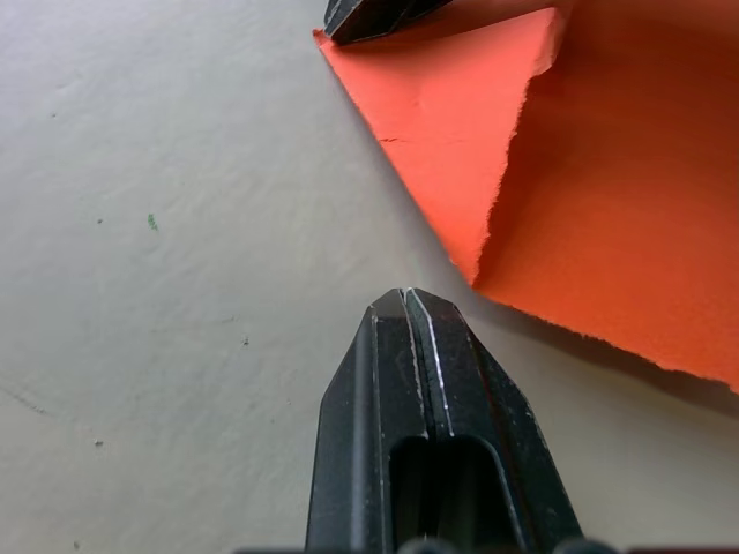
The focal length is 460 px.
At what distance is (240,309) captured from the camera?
10.2 cm

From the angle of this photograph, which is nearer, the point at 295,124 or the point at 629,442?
the point at 629,442

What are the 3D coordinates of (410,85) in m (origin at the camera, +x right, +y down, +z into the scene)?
(0.011, -0.052, 0.126)

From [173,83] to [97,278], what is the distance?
2.44 inches

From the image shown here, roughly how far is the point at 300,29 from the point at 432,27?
40 millimetres

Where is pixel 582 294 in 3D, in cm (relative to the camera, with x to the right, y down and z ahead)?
(4.4, 0.4, 9.4)

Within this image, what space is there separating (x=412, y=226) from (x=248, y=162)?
0.05m

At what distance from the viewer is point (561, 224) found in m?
0.10

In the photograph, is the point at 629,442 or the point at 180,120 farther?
the point at 180,120

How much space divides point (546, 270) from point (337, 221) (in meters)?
0.05

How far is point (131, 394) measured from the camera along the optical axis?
0.309 ft

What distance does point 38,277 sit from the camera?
10.6 cm

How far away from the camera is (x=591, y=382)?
9.1 centimetres

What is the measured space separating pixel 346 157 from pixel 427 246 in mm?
33

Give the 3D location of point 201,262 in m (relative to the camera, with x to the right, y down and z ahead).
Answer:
(-0.039, -0.003, 0.107)

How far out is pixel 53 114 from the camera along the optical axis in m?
0.13

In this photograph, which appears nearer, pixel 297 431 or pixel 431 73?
pixel 297 431

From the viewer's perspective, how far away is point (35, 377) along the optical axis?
0.316 ft

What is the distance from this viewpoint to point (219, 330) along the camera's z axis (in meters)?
0.10

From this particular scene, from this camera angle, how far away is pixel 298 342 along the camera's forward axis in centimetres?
9.9

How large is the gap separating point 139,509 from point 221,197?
0.231ft
